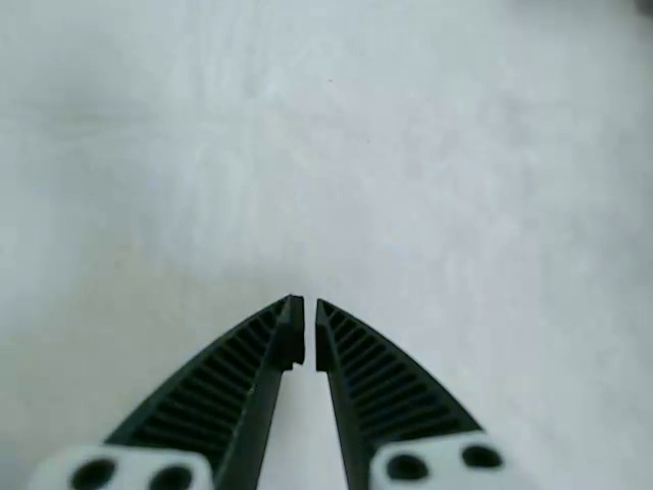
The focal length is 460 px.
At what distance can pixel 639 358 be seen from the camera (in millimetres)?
144

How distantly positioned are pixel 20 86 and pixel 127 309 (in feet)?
0.35

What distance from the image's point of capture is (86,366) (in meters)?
0.16

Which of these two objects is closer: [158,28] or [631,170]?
[631,170]

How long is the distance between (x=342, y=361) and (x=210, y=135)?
11.0 centimetres

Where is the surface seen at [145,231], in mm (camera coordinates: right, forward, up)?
(-67, 170, 5)

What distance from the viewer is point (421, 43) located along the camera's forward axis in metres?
0.17

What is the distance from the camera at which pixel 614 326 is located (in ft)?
0.48

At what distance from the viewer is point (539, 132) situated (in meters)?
0.16

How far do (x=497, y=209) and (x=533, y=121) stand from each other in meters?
0.04

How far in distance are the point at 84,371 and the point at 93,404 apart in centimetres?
1.2

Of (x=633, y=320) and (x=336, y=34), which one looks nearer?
(x=633, y=320)

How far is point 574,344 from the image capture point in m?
0.15

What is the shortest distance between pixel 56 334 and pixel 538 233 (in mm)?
172

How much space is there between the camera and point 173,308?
0.16 metres

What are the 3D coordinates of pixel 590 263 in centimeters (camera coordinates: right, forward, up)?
(8.6, 15.1, -0.6)

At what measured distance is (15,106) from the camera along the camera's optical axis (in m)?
0.19

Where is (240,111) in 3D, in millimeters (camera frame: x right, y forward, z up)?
(-33, 177, 51)

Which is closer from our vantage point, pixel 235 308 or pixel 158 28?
pixel 235 308

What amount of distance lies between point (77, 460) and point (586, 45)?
0.20m

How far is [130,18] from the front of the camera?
0.19 m
